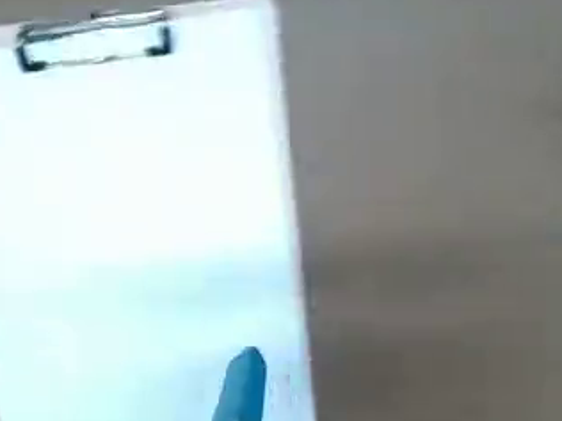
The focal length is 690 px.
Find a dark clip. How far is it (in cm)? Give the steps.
Position in the image: (93, 38)
Endpoints: (14, 50), (171, 30)
Size in pixels = √((171 − 14)² + (50 − 30)²) = 158 px
Physical size ≈ 9.7 cm
Depth = focal length × physical size / size in pixels = 690 × 9.7 / 158 = 42.4 cm
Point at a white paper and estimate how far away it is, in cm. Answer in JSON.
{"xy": [120, 224], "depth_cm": 44.0}
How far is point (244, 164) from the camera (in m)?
0.430
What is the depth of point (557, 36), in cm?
41.1
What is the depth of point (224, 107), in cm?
42.2
